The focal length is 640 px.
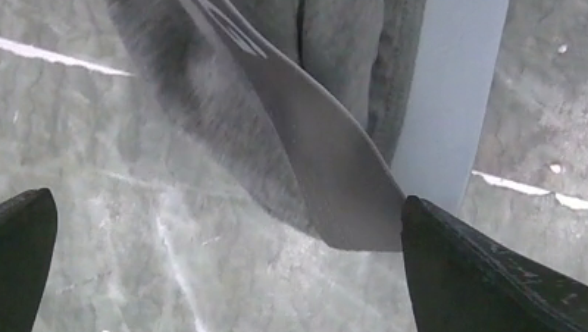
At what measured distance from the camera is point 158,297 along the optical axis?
230mm

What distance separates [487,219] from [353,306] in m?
0.054

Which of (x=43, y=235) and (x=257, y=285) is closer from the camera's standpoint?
(x=43, y=235)

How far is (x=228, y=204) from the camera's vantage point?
21.4 cm

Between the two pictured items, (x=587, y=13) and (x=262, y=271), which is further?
(x=262, y=271)

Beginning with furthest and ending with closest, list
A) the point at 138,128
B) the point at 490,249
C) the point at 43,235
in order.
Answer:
the point at 138,128 > the point at 43,235 > the point at 490,249

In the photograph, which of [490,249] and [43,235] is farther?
[43,235]

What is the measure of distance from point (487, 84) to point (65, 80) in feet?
0.443

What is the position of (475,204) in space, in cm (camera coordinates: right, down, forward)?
(5.7, 1.2, 20.4)

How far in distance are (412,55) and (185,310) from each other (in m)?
0.120

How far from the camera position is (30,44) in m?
0.205

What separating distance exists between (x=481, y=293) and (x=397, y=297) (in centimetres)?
12.0

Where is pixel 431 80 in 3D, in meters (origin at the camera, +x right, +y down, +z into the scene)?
(0.041, -0.026, 0.192)

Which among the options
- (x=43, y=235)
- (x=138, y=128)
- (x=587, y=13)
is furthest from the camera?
(x=138, y=128)

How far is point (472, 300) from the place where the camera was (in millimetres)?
105

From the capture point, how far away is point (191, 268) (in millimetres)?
225

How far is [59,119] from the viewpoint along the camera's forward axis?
0.697 ft

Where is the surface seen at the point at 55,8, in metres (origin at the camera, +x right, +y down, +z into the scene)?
(-0.078, -0.052, 0.200)

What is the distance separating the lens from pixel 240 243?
219mm

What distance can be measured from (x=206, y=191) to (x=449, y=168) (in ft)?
0.260

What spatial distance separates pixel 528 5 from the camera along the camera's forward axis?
0.183 meters

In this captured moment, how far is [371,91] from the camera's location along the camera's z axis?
0.635 feet
